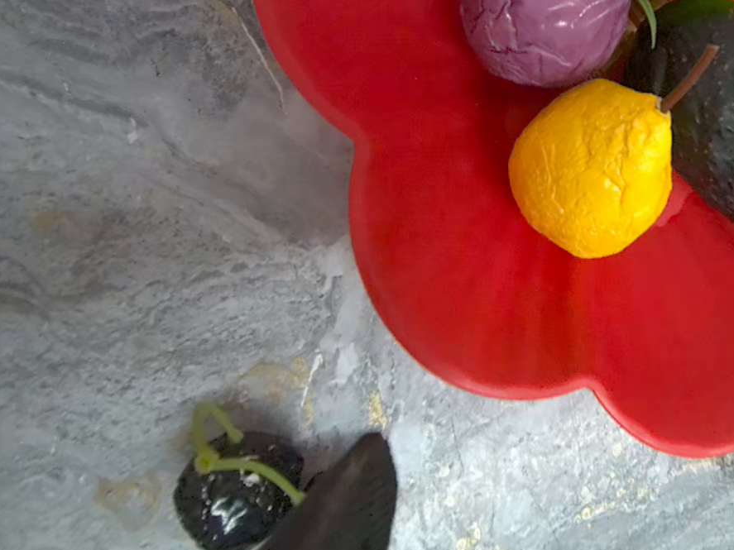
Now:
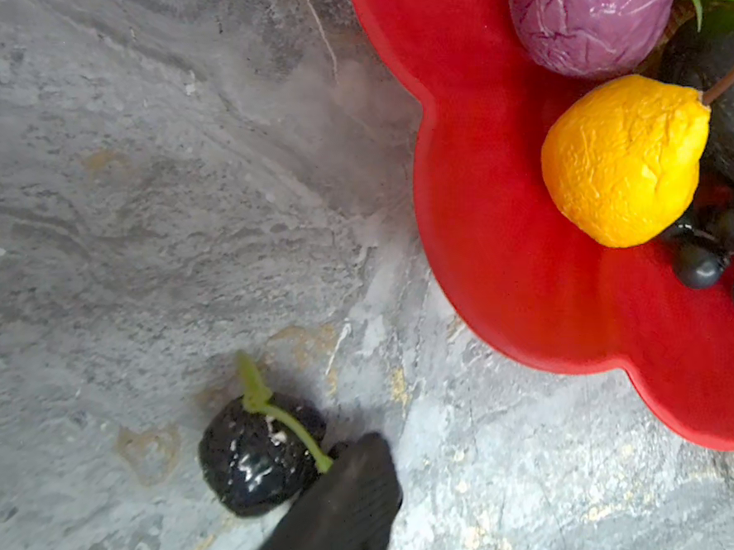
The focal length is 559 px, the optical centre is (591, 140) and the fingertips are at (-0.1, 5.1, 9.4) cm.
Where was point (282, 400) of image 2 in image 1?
[255, 440]
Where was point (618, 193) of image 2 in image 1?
[582, 207]
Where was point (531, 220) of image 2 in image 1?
[488, 246]
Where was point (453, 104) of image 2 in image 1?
[391, 136]
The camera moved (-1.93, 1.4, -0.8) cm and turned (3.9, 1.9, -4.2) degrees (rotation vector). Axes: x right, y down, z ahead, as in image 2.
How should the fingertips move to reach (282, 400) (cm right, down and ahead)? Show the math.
Same point in image 1: (255, 440)
Lens distortion: small
Corrected for the turn = (255, 440) rotated by (-3.9, -1.9, 4.2) degrees = (191, 470)
Disparity in x = 191 - 282 = -91 px
Pixels from centre = 191 - 591 = -400 px
Depth = (focal length * move right - pixels from centre * move ahead) / disparity = (559 * (-1.93) - (-400) * (-0.8)) / (-91) = (-1078.87 - 320) / (-91) = -1398.87 / (-91) = 15.4 cm
Right of the camera ≈ -8.5 cm
Down from the camera ≈ 6.7 cm
Offset = (right, down, depth) - fingertips = (-8.5, 6.7, 15.4) - (-0.1, 5.1, 9.4) = (-8.4, 1.6, 6.0) cm
Between the fingers? no
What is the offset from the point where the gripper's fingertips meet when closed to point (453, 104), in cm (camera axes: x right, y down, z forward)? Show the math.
Same point in image 1: (391, 136)
Lens distortion: small
Corrected for the turn = (391, 136) rotated by (-3.9, -1.9, 4.2) degrees = (369, 159)
Disparity in x = 369 - 453 = -84 px
Pixels from centre = 369 - 591 = -222 px
Depth = (focal length * move right - pixels from centre * move ahead) / disparity = (559 * (-1.93) - (-222) * (-0.8)) / (-84) = (-1078.87 - 177.6) / (-84) = -1256.47 / (-84) = 15.0 cm
Right of the camera = (x - centre x) * depth / focal length = (453 - 591) * 15.0 / 559 = -3.7 cm
Down from the camera = (y - centre y) * depth / focal length = (104 - 140) * 15.0 / 559 = -1.0 cm
Offset = (right, down, depth) - fingertips = (-3.7, -1.0, 15.0) - (-0.1, 5.1, 9.4) = (-3.6, -6.1, 5.6) cm
Between the fingers? no
